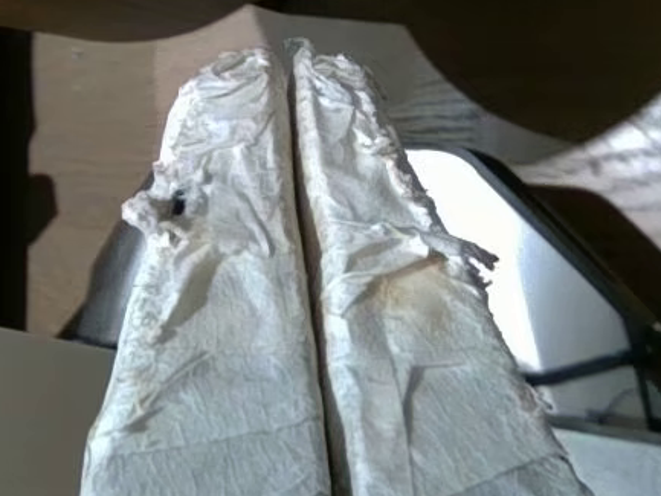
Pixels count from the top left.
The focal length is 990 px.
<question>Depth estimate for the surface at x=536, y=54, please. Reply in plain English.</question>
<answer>About 923 mm from the camera.</answer>
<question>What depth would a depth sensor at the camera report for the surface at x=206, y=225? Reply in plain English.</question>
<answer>I'd say 95 mm.</answer>
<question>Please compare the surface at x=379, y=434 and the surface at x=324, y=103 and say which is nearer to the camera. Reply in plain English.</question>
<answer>The surface at x=379, y=434 is the nearer one.</answer>
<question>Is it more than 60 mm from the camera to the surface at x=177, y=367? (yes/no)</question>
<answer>yes</answer>
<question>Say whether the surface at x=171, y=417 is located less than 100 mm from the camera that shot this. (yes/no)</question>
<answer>yes</answer>
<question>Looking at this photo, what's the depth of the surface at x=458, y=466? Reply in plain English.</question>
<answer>81 mm, roughly.</answer>
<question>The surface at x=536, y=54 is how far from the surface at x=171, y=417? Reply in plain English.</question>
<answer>Somewhere around 887 mm.</answer>
